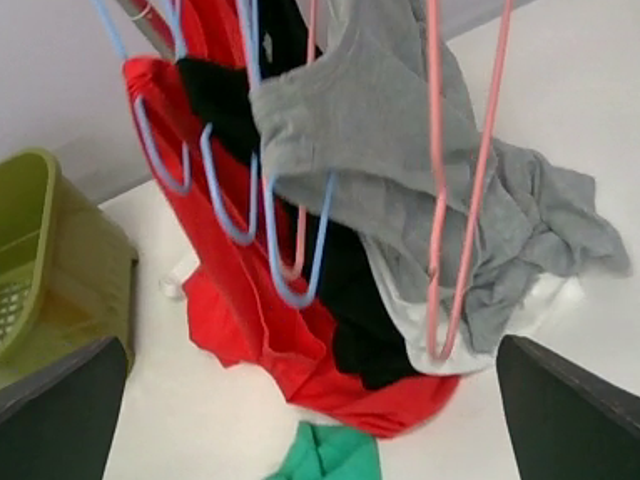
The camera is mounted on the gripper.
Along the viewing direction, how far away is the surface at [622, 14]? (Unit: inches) 26.8
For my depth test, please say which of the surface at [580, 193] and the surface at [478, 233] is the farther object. surface at [580, 193]
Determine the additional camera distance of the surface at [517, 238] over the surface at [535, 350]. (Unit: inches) 15.4
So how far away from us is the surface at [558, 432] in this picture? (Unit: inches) 4.5
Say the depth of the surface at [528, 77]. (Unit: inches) 27.1
